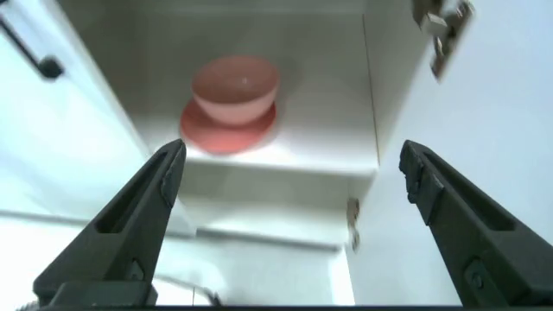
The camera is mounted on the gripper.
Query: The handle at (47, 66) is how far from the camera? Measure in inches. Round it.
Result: about 12 in
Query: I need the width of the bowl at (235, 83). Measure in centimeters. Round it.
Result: about 14 cm
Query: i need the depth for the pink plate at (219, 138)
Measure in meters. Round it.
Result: about 0.45 m
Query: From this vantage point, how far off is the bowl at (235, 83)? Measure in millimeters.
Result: about 498 mm
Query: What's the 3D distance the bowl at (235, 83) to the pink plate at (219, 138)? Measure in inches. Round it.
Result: about 4 in
